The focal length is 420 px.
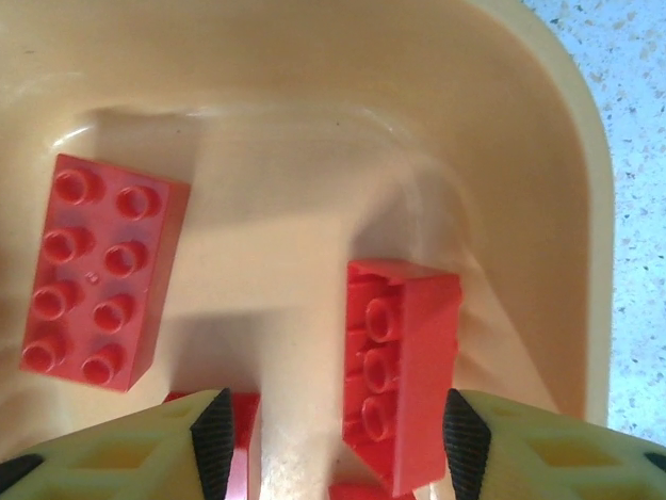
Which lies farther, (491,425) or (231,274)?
(231,274)

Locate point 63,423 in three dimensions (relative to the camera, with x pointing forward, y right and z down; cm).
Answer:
(13.9, -9.1, 5.9)

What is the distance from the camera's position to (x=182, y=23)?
8.6 centimetres

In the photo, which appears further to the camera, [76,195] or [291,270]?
[291,270]

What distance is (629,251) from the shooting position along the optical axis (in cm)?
15.7

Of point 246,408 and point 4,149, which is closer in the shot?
point 4,149

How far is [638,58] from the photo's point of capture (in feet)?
0.482

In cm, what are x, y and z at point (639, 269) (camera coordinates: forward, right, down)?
(15.8, 11.8, 0.7)

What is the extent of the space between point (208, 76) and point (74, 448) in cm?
9.3

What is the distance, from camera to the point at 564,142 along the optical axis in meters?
0.085

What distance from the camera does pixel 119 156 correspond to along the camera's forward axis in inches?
5.04

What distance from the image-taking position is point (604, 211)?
8.3cm

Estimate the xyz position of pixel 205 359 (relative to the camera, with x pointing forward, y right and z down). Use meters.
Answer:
(0.141, -0.043, 0.037)

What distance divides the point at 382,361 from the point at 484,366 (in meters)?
0.033

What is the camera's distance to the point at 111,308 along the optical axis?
4.60 inches

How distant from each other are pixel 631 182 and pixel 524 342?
0.300ft

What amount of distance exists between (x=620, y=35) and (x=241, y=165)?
139 mm

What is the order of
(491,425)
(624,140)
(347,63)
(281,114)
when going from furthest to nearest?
(624,140)
(281,114)
(347,63)
(491,425)

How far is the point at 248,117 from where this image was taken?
0.129m

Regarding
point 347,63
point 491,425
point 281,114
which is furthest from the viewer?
point 281,114

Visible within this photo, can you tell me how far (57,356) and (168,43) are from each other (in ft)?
0.294

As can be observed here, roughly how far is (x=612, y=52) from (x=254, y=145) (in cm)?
12.9

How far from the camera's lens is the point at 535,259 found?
9.9 cm
